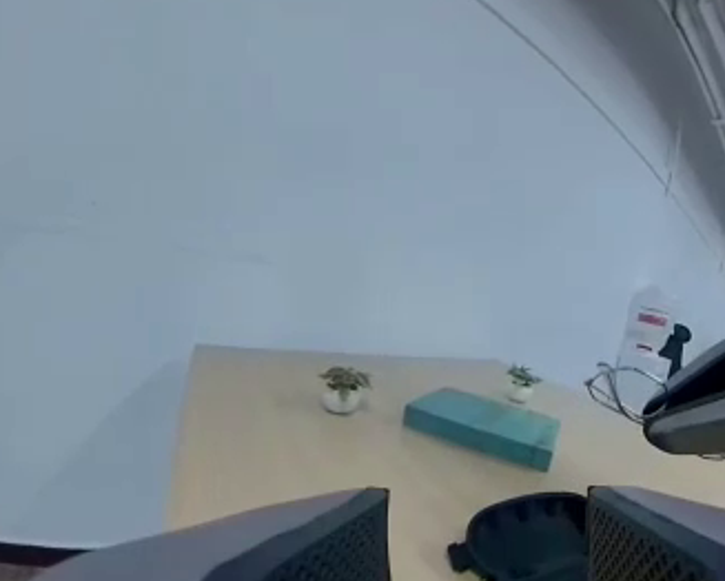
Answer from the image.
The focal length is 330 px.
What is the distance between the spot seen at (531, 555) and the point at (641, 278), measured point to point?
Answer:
2.41 metres
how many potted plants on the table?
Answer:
Two.
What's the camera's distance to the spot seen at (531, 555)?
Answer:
0.22 metres
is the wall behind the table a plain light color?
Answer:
Yes, it's a plain pale bluish-white wall.
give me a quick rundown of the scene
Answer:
A light wood table stands against a pale wall, with a teal box, small plants in white pots and a black pan-like dish on it. On the right there's a pair of glasses held near another gripper or tool, and a white bottle with a red label behind it. The gripper's dark textured fingers show along the bottom edge.
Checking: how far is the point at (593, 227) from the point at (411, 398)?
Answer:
1.51 metres
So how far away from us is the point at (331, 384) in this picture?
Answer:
0.56 metres
